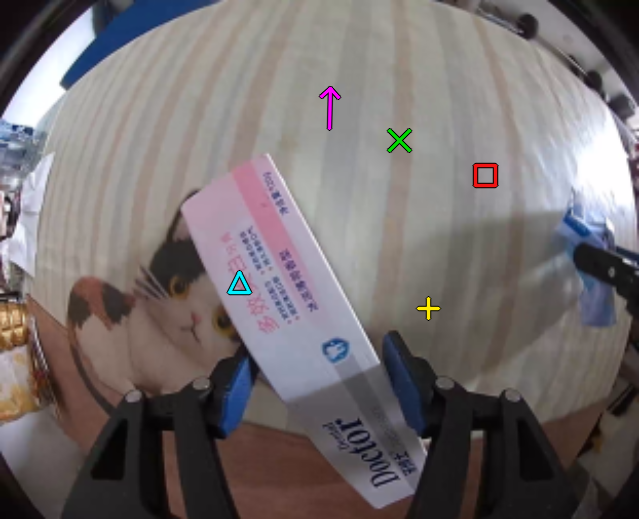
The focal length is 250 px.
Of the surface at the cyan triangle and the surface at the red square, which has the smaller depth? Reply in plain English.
The surface at the cyan triangle is closest.

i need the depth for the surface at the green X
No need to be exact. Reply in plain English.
Estimated at 0.16 m.

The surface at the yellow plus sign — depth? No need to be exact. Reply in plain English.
About 0.16 m from the camera.

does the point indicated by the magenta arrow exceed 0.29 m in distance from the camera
no

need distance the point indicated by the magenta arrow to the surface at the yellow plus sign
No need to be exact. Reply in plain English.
It comes to 0.18 m.

